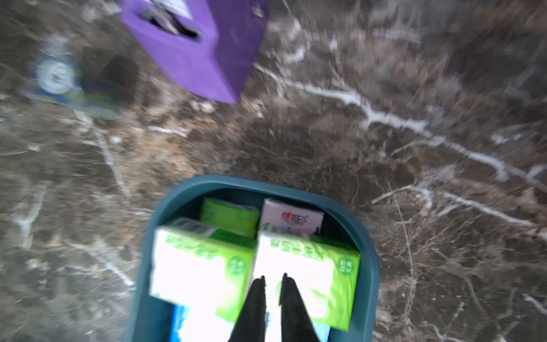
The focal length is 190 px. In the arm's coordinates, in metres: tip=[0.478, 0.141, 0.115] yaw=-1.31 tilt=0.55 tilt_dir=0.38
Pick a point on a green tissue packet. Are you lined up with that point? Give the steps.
Green tissue packet: pixel (234, 217)
Going straight down, the gripper lands at: (276, 258)
Error right in the image ≈ -0.037 m
Error up in the image ≈ 0.022 m
Image right, in the arm's axes = (cos(yaw), sin(yaw)) = (cos(-1.31), sin(-1.31)) = (0.258, -0.966)
Image up, in the arm's axes = (-sin(yaw), cos(yaw)) = (0.966, 0.258)
Move = error right × image right + error up × image up = -0.037 × (0.258, -0.966) + 0.022 × (0.966, 0.258) = (0.012, 0.041) m
Target = tip + move = (0.478, 0.141) + (0.012, 0.041) = (0.490, 0.182) m
Length of the move = √(0.012² + 0.041²) = 0.043 m
Lined up (within 0.02 m)? 0.043 ≥ 0.02, so no
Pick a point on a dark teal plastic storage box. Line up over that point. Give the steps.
Dark teal plastic storage box: pixel (149, 328)
Going straight down, the gripper lands at: (276, 258)
Error right in the image ≈ -0.101 m
Error up in the image ≈ -0.057 m
Image right, in the arm's axes = (cos(yaw), sin(yaw)) = (cos(-1.31), sin(-1.31)) = (0.258, -0.966)
Image up, in the arm's axes = (-sin(yaw), cos(yaw)) = (0.966, 0.258)
Move = error right × image right + error up × image up = -0.101 × (0.258, -0.966) + (-0.057) × (0.966, 0.258) = (-0.081, 0.083) m
Target = tip + move = (0.478, 0.141) + (-0.081, 0.083) = (0.397, 0.224) m
Length of the move = √((-0.081)² + 0.083²) = 0.116 m
Lined up before the move (within 0.02 m)? 0.116 ≥ 0.02, so no
